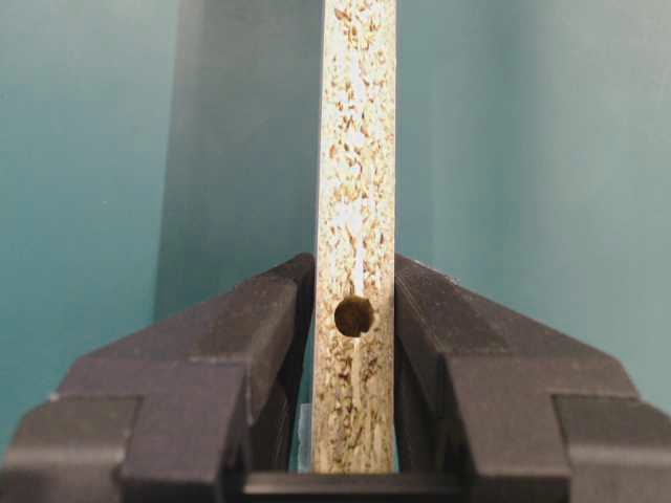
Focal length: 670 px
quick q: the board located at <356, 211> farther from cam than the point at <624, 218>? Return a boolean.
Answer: False
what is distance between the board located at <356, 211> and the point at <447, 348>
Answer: 4.8 cm
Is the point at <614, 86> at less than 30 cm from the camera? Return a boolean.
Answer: True
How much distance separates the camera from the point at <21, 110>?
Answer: 18.0 cm
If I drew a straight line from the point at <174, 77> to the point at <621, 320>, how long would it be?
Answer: 13.8 cm
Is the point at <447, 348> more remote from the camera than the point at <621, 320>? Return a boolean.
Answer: False
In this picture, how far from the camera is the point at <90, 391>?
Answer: 7.6 cm
